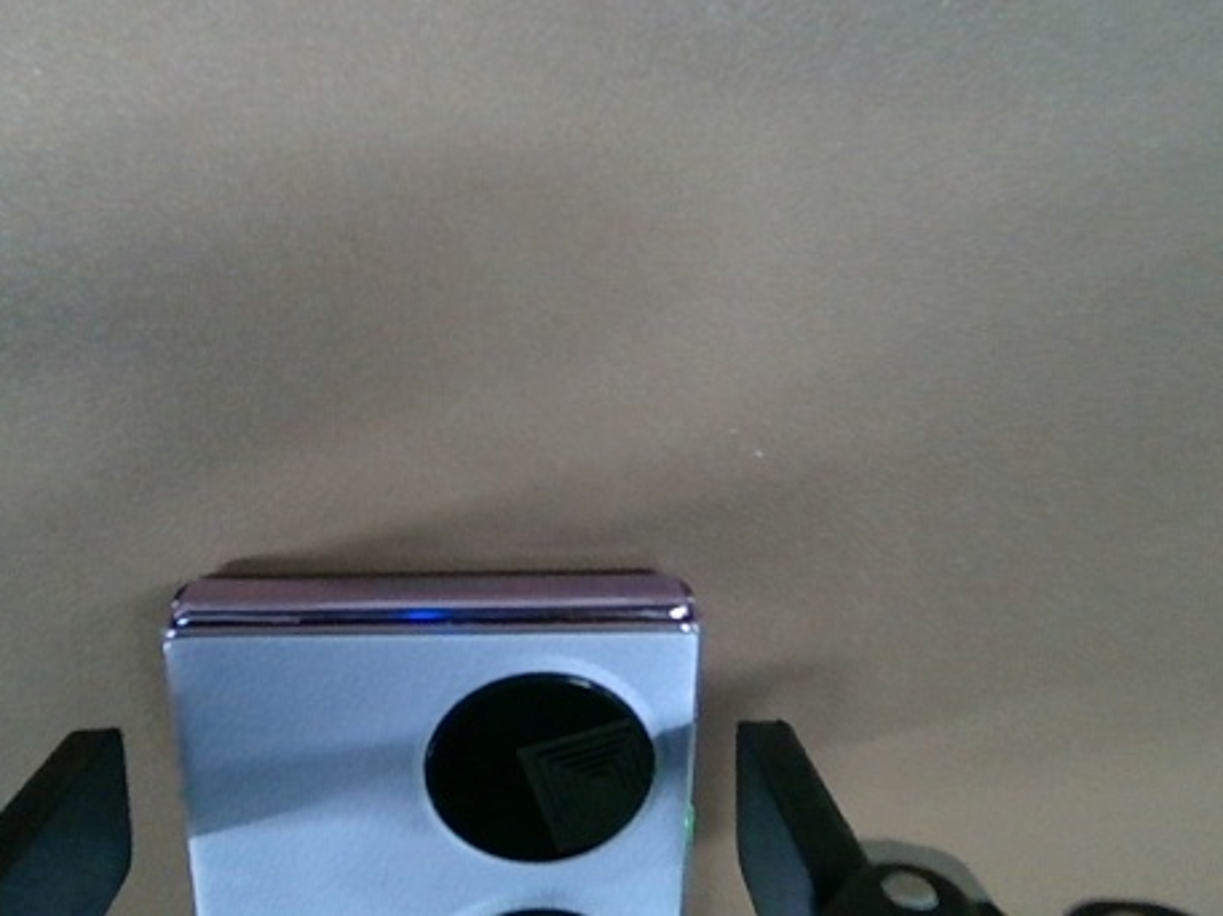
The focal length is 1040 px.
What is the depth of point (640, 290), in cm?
13.8
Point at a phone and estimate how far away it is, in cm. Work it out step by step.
Pixel: (437, 764)
Opposite edges: (185, 787), (689, 787)
Apparent size = 689 - 185 = 504 px
Physical size: about 6.9 cm
Distance = focal length * physical size / apparent size = 1040 * 6.9 / 504 = 14.2 cm
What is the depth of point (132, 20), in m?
0.127
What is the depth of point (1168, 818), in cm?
16.6
